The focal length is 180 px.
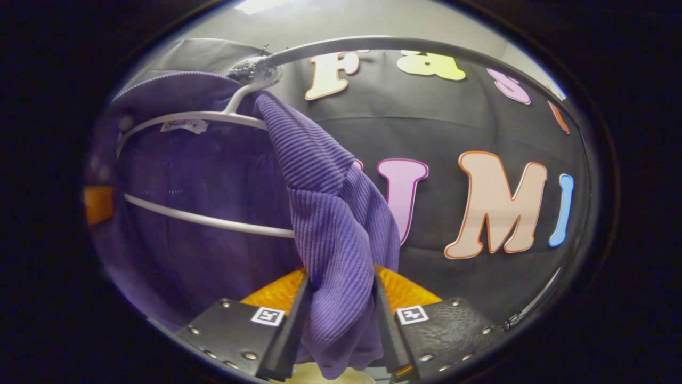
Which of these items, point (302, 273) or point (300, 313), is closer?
point (300, 313)

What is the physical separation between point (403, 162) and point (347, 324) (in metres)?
0.391

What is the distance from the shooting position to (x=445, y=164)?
13.73 inches

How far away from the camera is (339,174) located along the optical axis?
0.402 ft

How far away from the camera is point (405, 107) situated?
38.5cm

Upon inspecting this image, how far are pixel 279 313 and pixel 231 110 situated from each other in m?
0.167

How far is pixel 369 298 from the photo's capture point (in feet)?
0.323

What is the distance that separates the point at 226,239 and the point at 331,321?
11.5 centimetres

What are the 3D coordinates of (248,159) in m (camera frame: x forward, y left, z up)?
(0.136, 0.086, 0.038)

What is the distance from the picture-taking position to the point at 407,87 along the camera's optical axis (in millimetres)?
381

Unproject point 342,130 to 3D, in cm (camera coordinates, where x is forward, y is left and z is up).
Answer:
(46.2, -0.2, 21.7)

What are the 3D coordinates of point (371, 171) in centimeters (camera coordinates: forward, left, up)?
(43.2, -7.6, 7.3)

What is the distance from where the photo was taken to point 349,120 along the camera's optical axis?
454 millimetres

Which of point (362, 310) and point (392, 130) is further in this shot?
point (392, 130)

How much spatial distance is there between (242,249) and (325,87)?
23.98 inches

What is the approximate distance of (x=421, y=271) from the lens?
0.374 metres

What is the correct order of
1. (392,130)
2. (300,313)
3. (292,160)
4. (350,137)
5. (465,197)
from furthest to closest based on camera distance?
1. (350,137)
2. (392,130)
3. (465,197)
4. (292,160)
5. (300,313)

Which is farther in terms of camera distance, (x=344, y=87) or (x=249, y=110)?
(x=344, y=87)

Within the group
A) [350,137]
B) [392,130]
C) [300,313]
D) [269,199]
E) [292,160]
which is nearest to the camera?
[300,313]

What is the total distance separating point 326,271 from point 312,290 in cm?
2.3

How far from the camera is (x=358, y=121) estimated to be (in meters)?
0.442

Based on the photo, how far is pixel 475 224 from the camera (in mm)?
313

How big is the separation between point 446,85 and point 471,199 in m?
0.387
